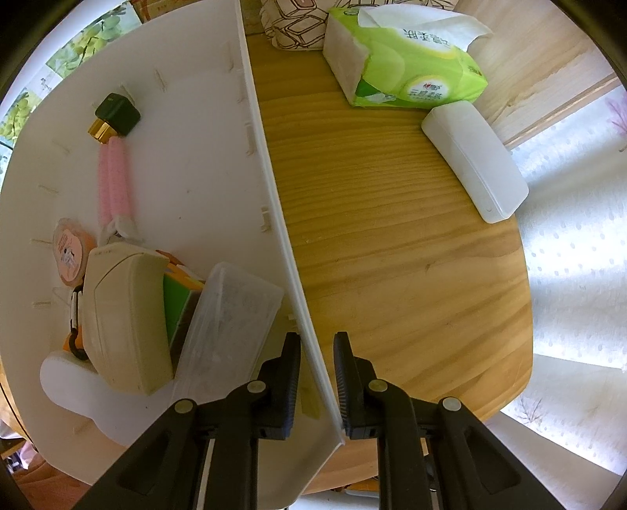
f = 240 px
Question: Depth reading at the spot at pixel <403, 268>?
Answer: 18.9 cm

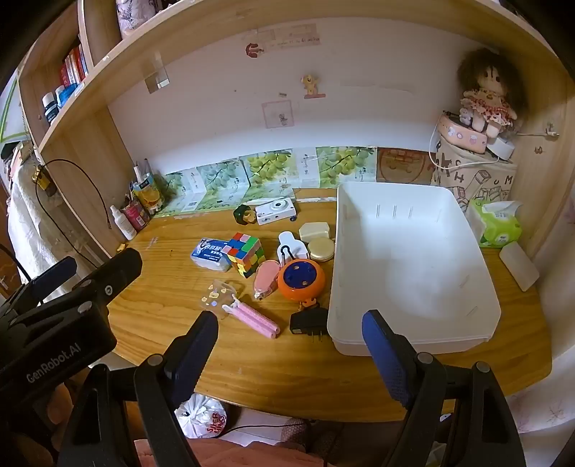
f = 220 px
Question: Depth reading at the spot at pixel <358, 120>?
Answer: 43.5 cm

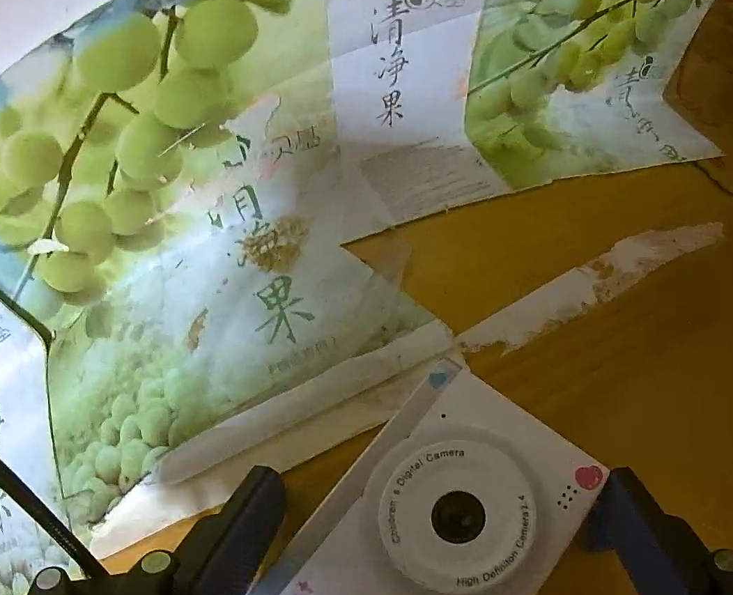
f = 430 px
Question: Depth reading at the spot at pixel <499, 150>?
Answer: 18.0 cm

